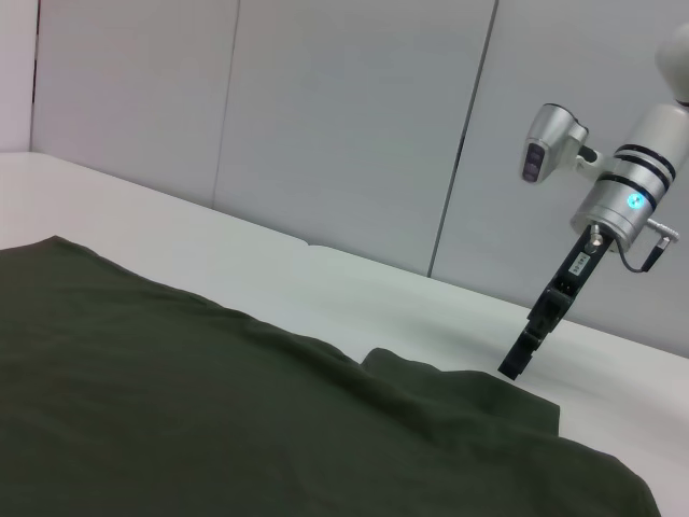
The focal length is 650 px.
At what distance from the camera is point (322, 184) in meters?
0.96

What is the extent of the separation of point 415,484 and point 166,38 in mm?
826

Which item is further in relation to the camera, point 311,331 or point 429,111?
point 429,111

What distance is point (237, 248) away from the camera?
2.885ft

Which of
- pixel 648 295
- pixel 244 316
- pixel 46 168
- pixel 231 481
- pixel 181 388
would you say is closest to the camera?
pixel 231 481

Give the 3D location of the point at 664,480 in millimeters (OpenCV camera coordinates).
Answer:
(255, 170, 516)

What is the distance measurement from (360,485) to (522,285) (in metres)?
0.52

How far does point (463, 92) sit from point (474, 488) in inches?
22.08

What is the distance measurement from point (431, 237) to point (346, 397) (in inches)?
16.66

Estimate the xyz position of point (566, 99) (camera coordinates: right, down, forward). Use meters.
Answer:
(0.282, -0.201, 0.814)

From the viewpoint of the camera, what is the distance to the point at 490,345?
2.366ft

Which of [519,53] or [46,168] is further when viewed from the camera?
[46,168]

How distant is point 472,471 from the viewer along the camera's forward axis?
1.537 feet

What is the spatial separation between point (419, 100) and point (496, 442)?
1.720 feet

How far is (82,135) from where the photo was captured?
1.13m

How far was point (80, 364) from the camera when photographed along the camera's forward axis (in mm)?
512

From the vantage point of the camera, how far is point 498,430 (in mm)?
511

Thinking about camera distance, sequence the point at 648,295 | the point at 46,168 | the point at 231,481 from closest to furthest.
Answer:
1. the point at 231,481
2. the point at 648,295
3. the point at 46,168

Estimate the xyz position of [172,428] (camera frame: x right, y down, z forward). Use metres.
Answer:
(-0.113, 0.114, 0.455)

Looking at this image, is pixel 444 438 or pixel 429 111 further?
pixel 429 111

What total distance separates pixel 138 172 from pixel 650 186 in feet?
2.62

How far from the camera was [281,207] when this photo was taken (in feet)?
3.28

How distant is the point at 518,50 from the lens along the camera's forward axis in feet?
2.71
